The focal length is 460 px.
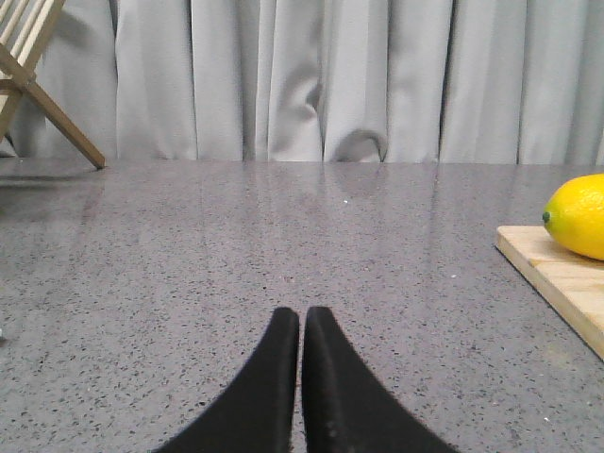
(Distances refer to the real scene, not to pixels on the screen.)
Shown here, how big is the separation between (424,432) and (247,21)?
2.264 feet

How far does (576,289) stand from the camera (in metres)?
0.301

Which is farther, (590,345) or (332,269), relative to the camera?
(332,269)

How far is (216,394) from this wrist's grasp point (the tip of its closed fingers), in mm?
138

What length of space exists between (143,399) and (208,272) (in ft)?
0.456

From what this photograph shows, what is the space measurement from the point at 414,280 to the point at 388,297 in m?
0.036

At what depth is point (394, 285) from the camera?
346 mm

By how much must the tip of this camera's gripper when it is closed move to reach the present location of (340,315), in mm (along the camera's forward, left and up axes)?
(187, -25, -37)

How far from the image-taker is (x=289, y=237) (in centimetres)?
43.5

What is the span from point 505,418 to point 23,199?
0.535 m

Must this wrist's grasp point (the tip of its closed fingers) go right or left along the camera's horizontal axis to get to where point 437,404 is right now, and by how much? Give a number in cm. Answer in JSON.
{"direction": "right", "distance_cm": 6.6}

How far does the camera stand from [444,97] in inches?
27.83

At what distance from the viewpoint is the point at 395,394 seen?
235 millimetres

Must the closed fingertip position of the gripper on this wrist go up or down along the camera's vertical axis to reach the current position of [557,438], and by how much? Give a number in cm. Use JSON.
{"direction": "down", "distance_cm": 7.0}

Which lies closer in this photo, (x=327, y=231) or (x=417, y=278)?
(x=417, y=278)

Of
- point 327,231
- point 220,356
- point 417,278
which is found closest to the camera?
point 220,356

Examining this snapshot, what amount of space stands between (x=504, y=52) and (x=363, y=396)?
0.699 meters

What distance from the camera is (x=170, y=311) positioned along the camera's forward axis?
306mm

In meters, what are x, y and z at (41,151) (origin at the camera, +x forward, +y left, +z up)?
(0.753, 0.418, 0.090)

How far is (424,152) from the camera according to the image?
28.53 inches

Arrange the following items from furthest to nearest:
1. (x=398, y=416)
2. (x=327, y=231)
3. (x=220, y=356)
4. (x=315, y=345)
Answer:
1. (x=327, y=231)
2. (x=220, y=356)
3. (x=315, y=345)
4. (x=398, y=416)

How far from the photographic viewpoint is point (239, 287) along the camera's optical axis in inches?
13.36

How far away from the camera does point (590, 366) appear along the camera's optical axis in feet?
0.847

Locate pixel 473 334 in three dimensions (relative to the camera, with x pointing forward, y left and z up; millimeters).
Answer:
(285, -104, -77)

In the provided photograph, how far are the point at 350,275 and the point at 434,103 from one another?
0.427 meters

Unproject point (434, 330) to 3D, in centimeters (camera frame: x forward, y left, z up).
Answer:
(29.0, -8.2, -7.6)

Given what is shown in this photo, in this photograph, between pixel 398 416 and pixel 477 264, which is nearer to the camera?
pixel 398 416
